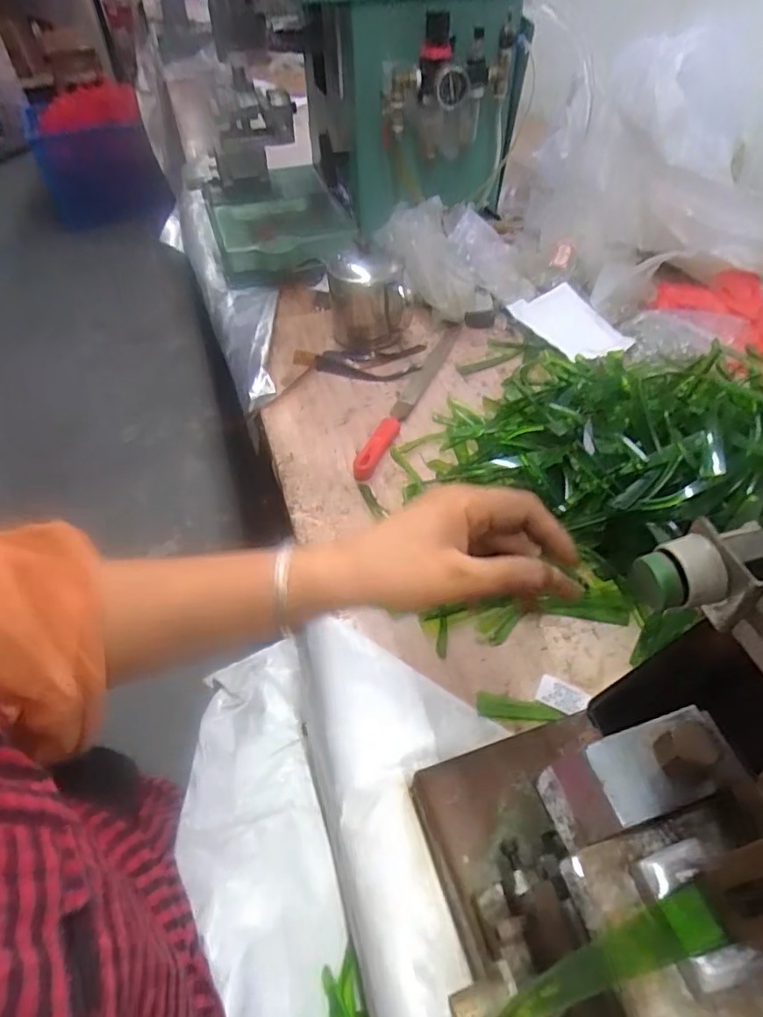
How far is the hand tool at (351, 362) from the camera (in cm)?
68.2
